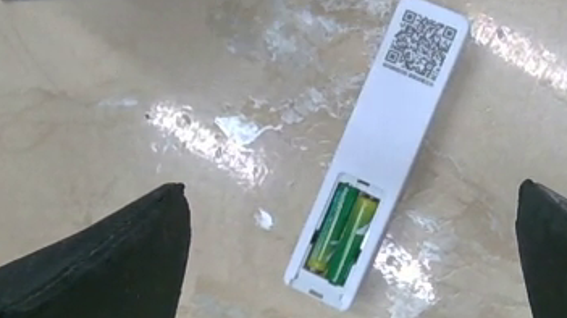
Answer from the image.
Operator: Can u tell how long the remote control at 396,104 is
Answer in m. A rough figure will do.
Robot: Roughly 0.15 meters.
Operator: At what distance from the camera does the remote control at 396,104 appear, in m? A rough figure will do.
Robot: Approximately 0.29 meters.
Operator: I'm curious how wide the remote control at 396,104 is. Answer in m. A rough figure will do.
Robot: About 0.04 meters.
